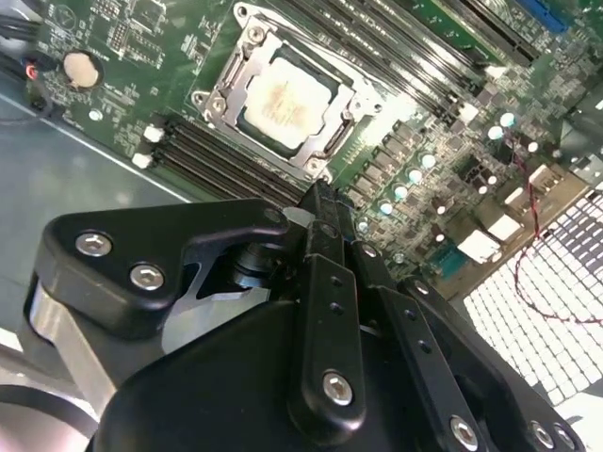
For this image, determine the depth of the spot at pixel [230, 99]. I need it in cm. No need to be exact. about 22 cm
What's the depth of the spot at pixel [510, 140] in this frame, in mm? about 228 mm
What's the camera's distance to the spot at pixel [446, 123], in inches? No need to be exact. about 8 in
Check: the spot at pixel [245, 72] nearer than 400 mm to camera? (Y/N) Y
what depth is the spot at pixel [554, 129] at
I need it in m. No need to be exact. about 0.22 m
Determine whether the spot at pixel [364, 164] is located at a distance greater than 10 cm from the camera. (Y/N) Y
